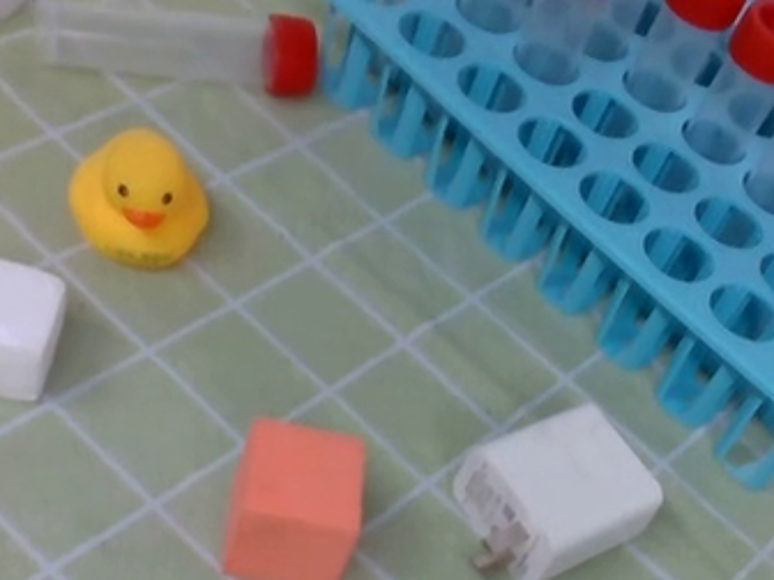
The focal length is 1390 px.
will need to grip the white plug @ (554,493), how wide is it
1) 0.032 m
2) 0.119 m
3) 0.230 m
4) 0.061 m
4) 0.061 m
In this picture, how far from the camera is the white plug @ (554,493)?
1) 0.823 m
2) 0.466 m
2) 0.466 m
